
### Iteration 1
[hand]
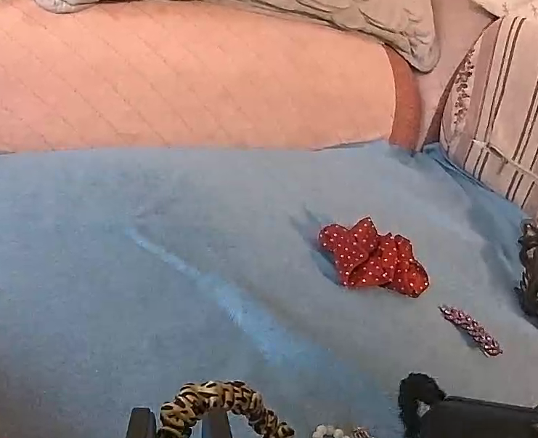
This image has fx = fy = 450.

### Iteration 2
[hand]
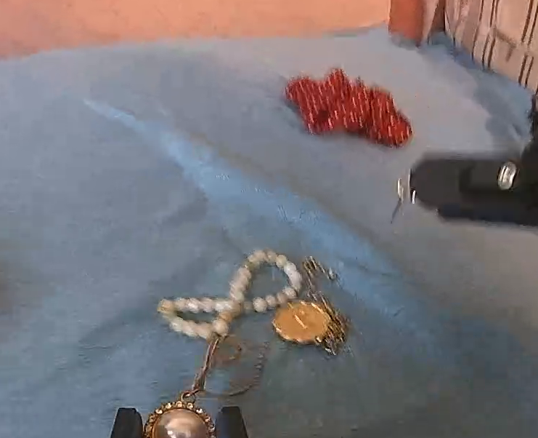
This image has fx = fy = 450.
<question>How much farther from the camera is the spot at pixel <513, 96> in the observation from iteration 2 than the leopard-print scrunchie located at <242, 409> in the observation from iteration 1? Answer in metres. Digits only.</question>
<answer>0.438</answer>
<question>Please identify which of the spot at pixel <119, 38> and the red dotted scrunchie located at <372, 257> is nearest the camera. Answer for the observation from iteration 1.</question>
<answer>red dotted scrunchie located at <372, 257></answer>
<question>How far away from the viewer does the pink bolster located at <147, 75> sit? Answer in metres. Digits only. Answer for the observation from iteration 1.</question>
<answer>0.507</answer>
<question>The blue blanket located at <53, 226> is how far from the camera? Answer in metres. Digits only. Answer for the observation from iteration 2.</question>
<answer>0.208</answer>
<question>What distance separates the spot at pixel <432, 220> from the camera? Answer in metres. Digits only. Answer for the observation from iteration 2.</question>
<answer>0.277</answer>
